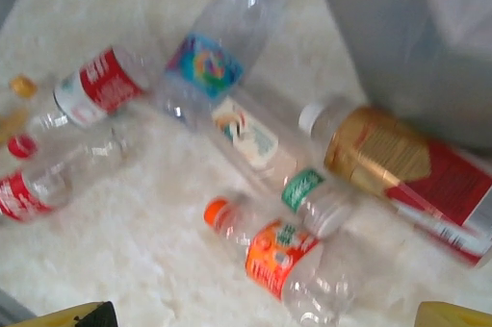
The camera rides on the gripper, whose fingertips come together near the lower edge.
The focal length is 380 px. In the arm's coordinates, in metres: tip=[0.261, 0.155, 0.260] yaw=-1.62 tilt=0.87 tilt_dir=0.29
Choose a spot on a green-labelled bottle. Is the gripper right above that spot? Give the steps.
Green-labelled bottle: pixel (272, 159)
Going straight down, the gripper lands at: (373, 316)
Gap right in the image ≈ -0.063 m
Gap up in the image ≈ 0.126 m
Image right, in the arm's axes = (cos(yaw), sin(yaw)) = (cos(-1.62), sin(-1.62)) = (-0.049, -0.999)
Image up, in the arm's axes = (-sin(yaw), cos(yaw)) = (0.999, -0.049)
Move = gap right · image right + gap up · image up = -0.063 · (-0.049, -0.999) + 0.126 · (0.999, -0.049) = (0.129, 0.057) m
Goal = tip + move = (0.261, 0.155) + (0.129, 0.057) = (0.390, 0.212) m
Length of the move = √(0.129² + 0.057²) = 0.141 m
Lined up (within 0.02 m)? 0.141 ≥ 0.02, so no
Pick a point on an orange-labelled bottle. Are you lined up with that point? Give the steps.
Orange-labelled bottle: pixel (288, 256)
Going straight down, the gripper lands at: (373, 316)
Gap right in the image ≈ -0.053 m
Gap up in the image ≈ 0.044 m
Image right, in the arm's axes = (cos(yaw), sin(yaw)) = (cos(-1.62), sin(-1.62)) = (-0.049, -0.999)
Image up, in the arm's axes = (-sin(yaw), cos(yaw)) = (0.999, -0.049)
Move = gap right · image right + gap up · image up = -0.053 · (-0.049, -0.999) + 0.044 · (0.999, -0.049) = (0.047, 0.051) m
Goal = tip + move = (0.261, 0.155) + (0.047, 0.051) = (0.308, 0.206) m
Length of the move = √(0.047² + 0.051²) = 0.069 m
Lined up (within 0.02 m)? 0.069 ≥ 0.02, so no
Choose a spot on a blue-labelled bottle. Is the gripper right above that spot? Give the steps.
Blue-labelled bottle: pixel (214, 54)
Going straight down, the gripper lands at: (373, 316)
Gap right in the image ≈ -0.119 m
Gap up in the image ≈ 0.243 m
Image right, in the arm's axes = (cos(yaw), sin(yaw)) = (cos(-1.62), sin(-1.62)) = (-0.049, -0.999)
Image up, in the arm's axes = (-sin(yaw), cos(yaw)) = (0.999, -0.049)
Move = gap right · image right + gap up · image up = -0.119 · (-0.049, -0.999) + 0.243 · (0.999, -0.049) = (0.249, 0.107) m
Goal = tip + move = (0.261, 0.155) + (0.249, 0.107) = (0.510, 0.262) m
Length of the move = √(0.249² + 0.107²) = 0.271 m
Lined up (within 0.02 m)? 0.271 ≥ 0.02, so no
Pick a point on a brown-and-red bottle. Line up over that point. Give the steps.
Brown-and-red bottle: pixel (408, 168)
Going straight down, the gripper lands at: (373, 316)
Gap right in the image ≈ 0.042 m
Gap up in the image ≈ 0.099 m
Image right, in the arm's axes = (cos(yaw), sin(yaw)) = (cos(-1.62), sin(-1.62)) = (-0.049, -0.999)
Image up, in the arm's axes = (-sin(yaw), cos(yaw)) = (0.999, -0.049)
Move = gap right · image right + gap up · image up = 0.042 · (-0.049, -0.999) + 0.099 · (0.999, -0.049) = (0.097, -0.047) m
Goal = tip + move = (0.261, 0.155) + (0.097, -0.047) = (0.358, 0.108) m
Length of the move = √(0.097² + (-0.047)²) = 0.108 m
Already lined up (within 0.02 m)? 0.108 ≥ 0.02, so no
